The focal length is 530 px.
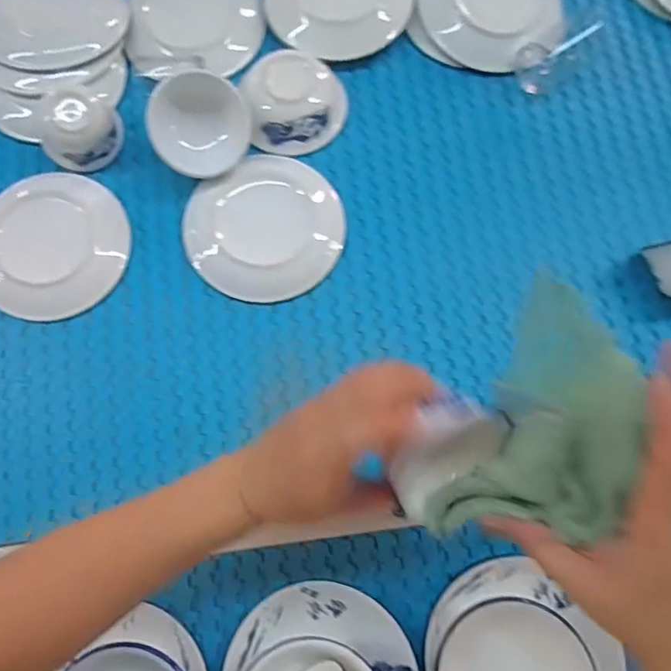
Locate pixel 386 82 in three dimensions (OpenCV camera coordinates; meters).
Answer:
(0.052, -0.269, 0.584)

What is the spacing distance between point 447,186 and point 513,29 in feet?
0.62

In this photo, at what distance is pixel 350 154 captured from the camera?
55.5 centimetres

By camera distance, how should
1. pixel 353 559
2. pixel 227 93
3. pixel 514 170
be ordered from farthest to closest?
pixel 514 170
pixel 227 93
pixel 353 559

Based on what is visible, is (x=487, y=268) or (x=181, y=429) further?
(x=487, y=268)

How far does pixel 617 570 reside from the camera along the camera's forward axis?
10.65 inches

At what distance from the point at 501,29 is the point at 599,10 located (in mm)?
125

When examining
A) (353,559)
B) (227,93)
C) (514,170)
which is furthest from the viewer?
(514,170)

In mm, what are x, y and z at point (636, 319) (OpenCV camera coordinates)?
(282, -14, 528)

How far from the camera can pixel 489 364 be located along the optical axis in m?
0.50

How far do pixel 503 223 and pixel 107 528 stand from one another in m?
0.45

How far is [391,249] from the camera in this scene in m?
0.53

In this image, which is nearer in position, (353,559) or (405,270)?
(353,559)

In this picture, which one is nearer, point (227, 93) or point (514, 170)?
point (227, 93)

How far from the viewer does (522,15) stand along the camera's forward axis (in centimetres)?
58.6

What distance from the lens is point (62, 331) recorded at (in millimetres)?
487

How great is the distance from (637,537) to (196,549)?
0.24m

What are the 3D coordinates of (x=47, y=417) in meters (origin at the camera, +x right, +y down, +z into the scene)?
(-0.265, 0.075, 0.467)

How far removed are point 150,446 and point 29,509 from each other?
118 mm

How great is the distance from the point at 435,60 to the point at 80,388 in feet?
1.64

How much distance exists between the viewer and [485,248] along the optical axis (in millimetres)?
537

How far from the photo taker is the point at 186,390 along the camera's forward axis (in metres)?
0.48

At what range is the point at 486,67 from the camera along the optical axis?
59.1 cm
